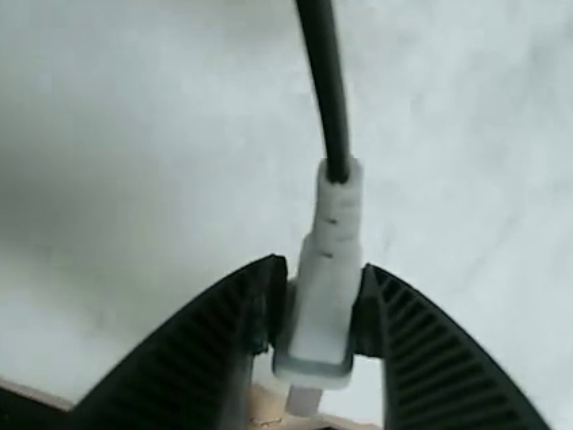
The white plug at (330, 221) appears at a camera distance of 11.7 cm.
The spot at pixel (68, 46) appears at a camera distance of 17.3 cm.
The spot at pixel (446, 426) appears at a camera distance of 8.7 cm.
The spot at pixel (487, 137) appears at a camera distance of 17.1 cm.
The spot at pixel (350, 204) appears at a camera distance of 11.5 cm.
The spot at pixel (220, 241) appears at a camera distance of 20.6 cm.
